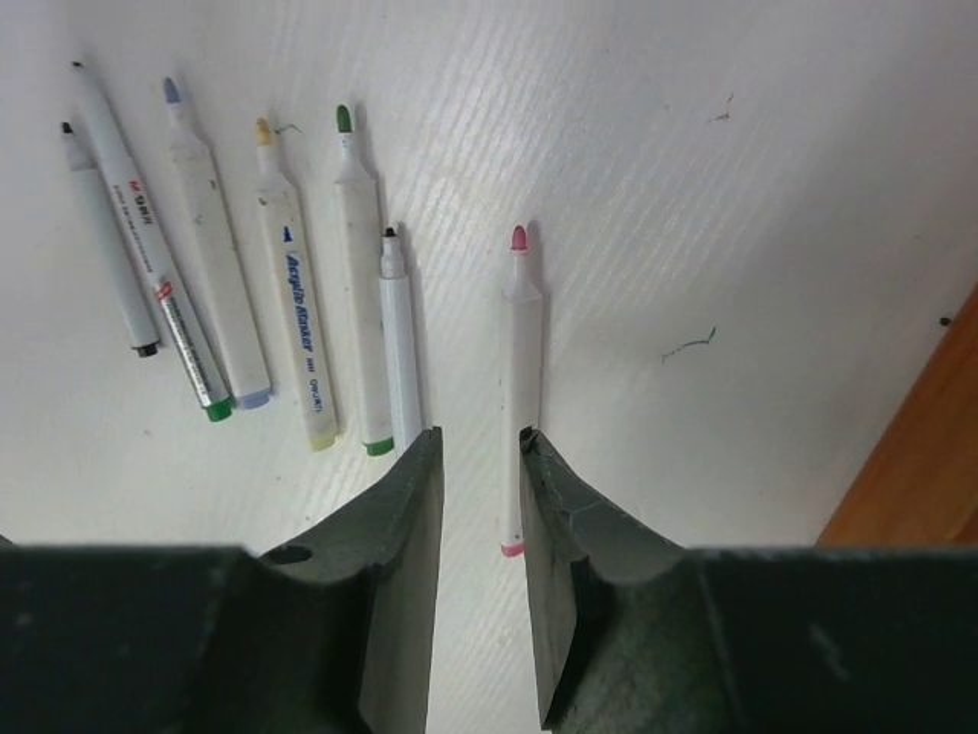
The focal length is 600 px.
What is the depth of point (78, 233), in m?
0.229
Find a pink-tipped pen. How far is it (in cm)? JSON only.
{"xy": [517, 245], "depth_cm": 16.4}
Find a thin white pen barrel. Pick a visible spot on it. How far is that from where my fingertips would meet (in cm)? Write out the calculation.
Where the fingertips would meet: at (481, 436), depth ≈ 14.9 cm
Thin white pen barrel: at (89, 187), depth ≈ 21.1 cm
Ahead = object depth - fingertip depth = 21.1 - 14.9 = 6.2 cm
Right of the fingertips ≈ -14.1 cm
Down from the fingertips ≈ -8.2 cm
Straight-line distance = √(ahead² + right² + down²) = √(6.2² + (-14.1)² + (-8.2)²) = 17.4 cm
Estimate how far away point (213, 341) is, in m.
0.227
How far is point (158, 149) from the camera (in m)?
0.200
